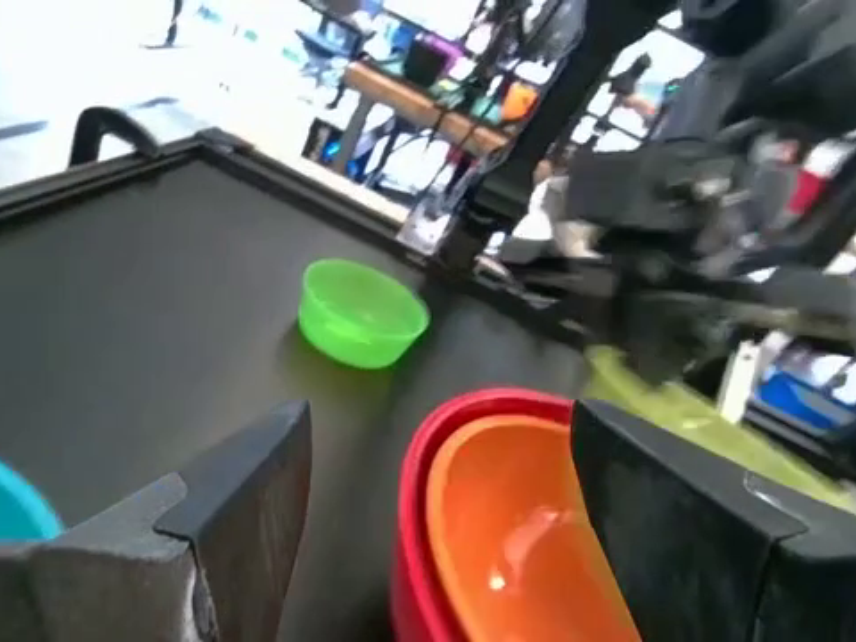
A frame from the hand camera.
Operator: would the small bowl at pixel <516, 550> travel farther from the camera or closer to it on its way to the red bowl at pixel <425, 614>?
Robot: closer
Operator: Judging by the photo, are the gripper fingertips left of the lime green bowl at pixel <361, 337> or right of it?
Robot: right
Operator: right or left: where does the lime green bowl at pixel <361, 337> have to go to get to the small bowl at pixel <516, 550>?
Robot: right
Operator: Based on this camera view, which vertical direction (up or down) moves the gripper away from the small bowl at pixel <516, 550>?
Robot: up
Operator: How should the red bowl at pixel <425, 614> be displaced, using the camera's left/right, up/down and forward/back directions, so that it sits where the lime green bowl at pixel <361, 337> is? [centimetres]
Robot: left: 3.7, up: 9.5, forward: 28.3
